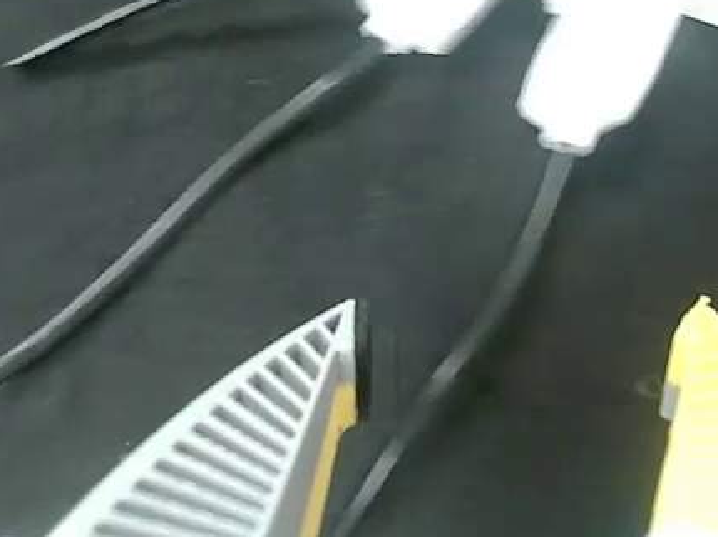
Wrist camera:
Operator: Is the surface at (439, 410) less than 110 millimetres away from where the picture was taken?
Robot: No
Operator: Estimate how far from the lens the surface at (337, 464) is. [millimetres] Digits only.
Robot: 188
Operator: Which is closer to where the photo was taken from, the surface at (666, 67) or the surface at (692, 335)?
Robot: surface at (692, 335)
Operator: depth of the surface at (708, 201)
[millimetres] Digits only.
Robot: 207
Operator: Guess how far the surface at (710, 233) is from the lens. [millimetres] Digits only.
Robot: 205
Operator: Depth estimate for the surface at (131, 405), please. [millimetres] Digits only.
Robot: 188
